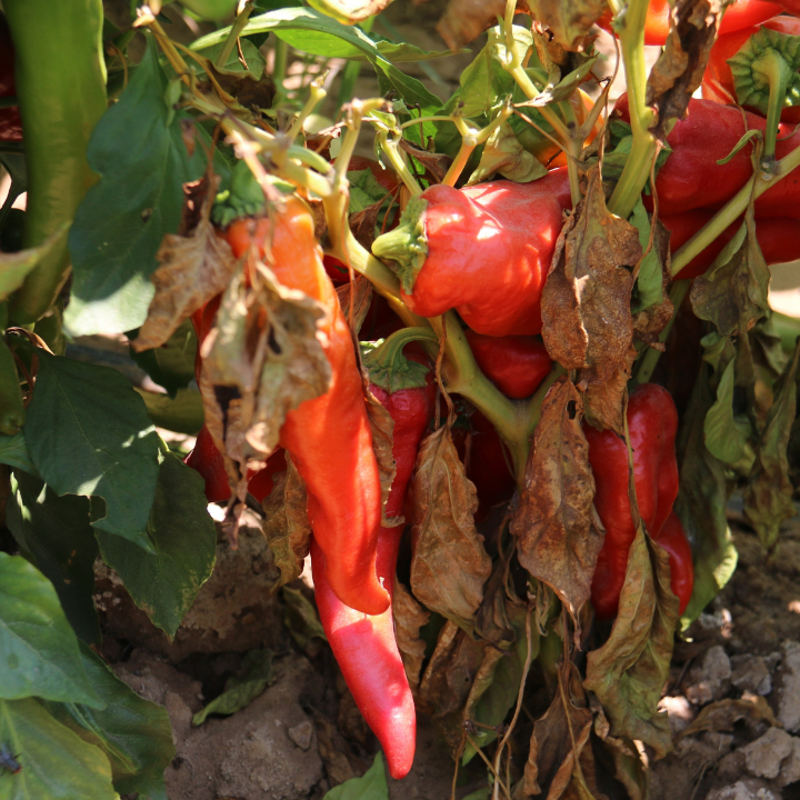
How about the dried brown leaf at 593,303, does it exceed 1 cm across?
Yes.
Give the true size of the dried brown leaf at 593,303 along its longest axis. Roughly is fine.
8 cm.
depth from camera for the ripe red chili pepper at 328,416
Roughly is fine.
36 cm.
Give the true size of the ripe red chili pepper at 328,416 along its longest axis. Roughly is fine.
12 cm.
the depth at the dried brown leaf at 593,303? Roughly is fine.
38 cm.
